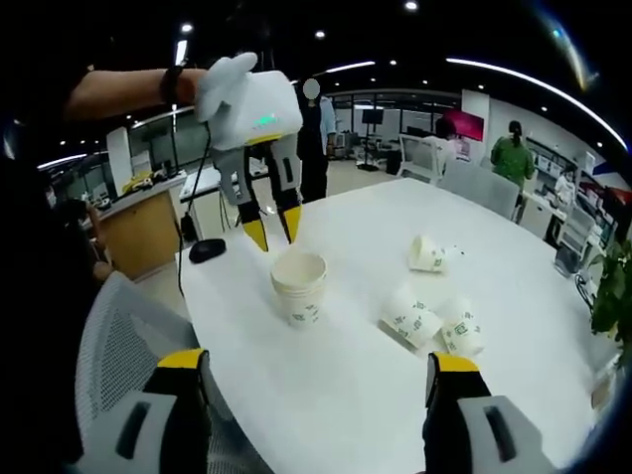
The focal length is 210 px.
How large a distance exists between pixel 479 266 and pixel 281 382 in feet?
1.687

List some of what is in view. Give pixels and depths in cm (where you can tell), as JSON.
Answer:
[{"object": "black mouse", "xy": [207, 249], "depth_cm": 45.2}, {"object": "grey mesh chair", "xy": [127, 346]}, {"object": "potted plant", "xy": [614, 296]}, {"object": "loose cups", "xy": [410, 318], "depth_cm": 24.6}]

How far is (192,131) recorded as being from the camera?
4428mm

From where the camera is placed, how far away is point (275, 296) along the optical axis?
0.357 metres

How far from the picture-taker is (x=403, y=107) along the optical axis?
399.6 cm

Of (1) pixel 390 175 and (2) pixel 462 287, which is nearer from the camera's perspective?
(2) pixel 462 287

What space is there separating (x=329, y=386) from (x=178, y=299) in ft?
4.915

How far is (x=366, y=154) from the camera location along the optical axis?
163.22 inches

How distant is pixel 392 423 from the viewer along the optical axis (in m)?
0.160

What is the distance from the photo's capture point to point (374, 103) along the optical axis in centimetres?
444.2

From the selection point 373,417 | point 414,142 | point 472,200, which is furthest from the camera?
point 414,142

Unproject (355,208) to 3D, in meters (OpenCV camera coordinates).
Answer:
(0.132, -0.098, 0.692)

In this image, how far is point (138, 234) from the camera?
129.9 centimetres

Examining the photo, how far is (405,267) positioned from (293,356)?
0.296m

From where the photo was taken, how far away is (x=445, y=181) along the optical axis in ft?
3.051

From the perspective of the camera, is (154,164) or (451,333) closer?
(451,333)

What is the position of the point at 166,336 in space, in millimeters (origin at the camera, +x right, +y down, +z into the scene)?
(-216, 139, 218)

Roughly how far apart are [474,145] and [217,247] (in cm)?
310.5
